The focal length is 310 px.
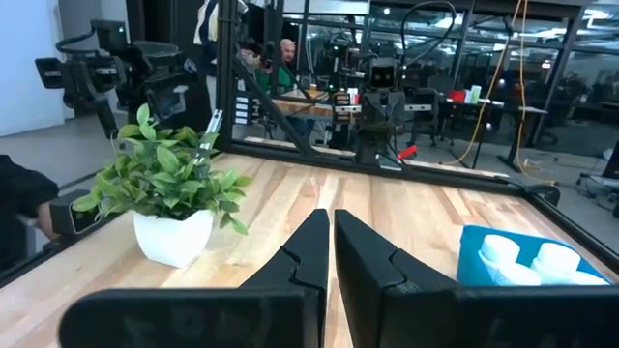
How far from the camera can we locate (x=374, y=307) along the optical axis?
0.062 metres

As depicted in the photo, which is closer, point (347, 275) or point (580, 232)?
point (347, 275)

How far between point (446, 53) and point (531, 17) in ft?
3.098

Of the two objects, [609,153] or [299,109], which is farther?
[609,153]

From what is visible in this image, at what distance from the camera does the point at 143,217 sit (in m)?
0.334

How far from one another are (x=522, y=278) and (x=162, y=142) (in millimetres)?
375

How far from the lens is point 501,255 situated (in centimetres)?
33.6

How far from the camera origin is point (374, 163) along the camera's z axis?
2.498 ft

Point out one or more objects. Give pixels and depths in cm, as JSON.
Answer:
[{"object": "basket", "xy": [470, 261], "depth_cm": 37.2}]

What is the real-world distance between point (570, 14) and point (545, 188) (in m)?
3.974

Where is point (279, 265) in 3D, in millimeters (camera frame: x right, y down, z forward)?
(-6, 19, 67)

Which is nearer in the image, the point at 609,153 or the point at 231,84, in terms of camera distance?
the point at 231,84

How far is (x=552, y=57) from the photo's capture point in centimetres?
346.6

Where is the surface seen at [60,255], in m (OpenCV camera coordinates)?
(-0.288, 0.095, 0.362)

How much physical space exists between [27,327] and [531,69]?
4.474 metres

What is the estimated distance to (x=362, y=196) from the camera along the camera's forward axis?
62.8 centimetres

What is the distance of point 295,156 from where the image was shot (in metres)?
0.784

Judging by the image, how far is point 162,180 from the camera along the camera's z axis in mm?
296
